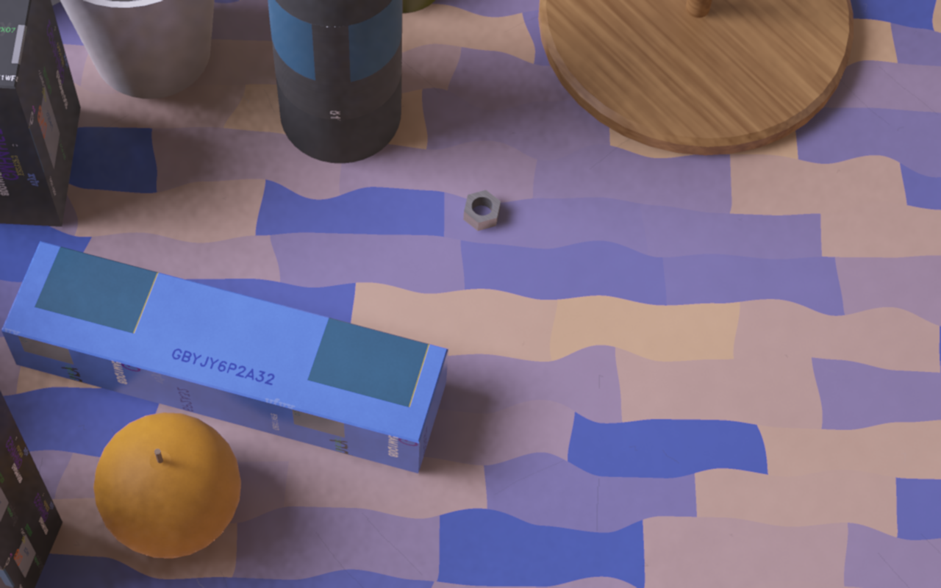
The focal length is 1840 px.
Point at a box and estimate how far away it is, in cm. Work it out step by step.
Position in the image: (227, 356)
Opposite edges: (15, 298), (436, 412)
Size in pixels = sqrt((436 - 15)^2 + (412 - 298)^2) = 436 px
True size: about 19.3 cm
Depth = focal length * true size / size in pixels = 1840 * 19.3 / 436 = 81.4 cm
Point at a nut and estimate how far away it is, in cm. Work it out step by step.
Position in the image: (481, 201)
Opposite edges: (477, 230), (486, 190)
Size in pixels = sqrt((486 - 477)^2 + (230 - 190)^2) = 41 px
True size: about 2.0 cm
Depth = focal length * true size / size in pixels = 1840 * 2.0 / 41 = 89.8 cm
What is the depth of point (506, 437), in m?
0.832
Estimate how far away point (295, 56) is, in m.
0.820
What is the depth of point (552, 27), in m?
0.917
